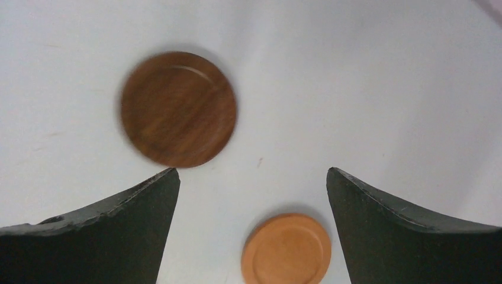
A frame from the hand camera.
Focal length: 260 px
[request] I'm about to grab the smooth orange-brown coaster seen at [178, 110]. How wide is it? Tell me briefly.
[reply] The smooth orange-brown coaster seen at [178, 110] is approximately 8.5 cm in width.
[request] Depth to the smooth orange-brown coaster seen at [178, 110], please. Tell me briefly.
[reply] The smooth orange-brown coaster seen at [178, 110] is at a depth of 19.6 cm.
